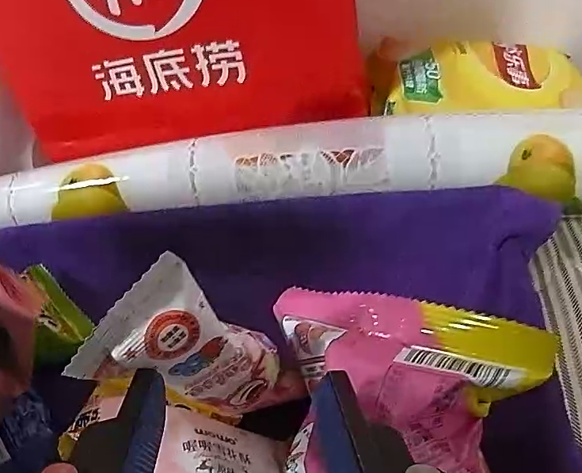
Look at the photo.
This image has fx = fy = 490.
**Let me know the depth of the spot at (115,62).**
26.1 cm

**Let me know the depth of the spot at (542,463).**
14.0 cm

**Let me know the depth of the spot at (142,379).**
10.7 cm

